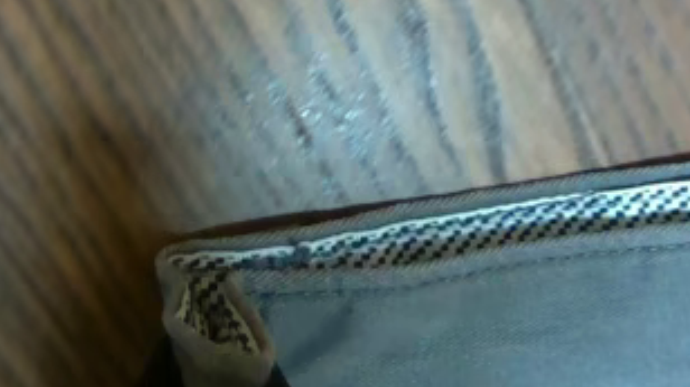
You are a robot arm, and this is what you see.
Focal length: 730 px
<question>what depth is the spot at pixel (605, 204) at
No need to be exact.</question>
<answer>Estimated at 11 cm.</answer>
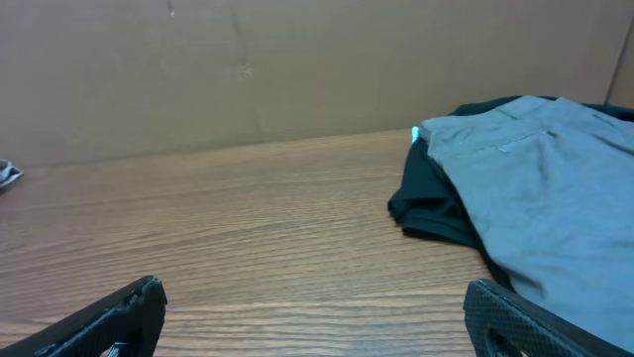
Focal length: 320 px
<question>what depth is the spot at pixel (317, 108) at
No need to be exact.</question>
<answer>Estimated at 61 cm.</answer>
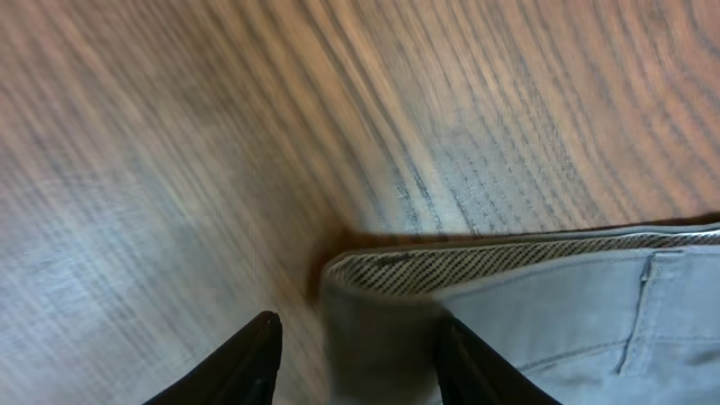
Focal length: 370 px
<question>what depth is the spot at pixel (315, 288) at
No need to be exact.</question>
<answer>Estimated at 12 cm.</answer>
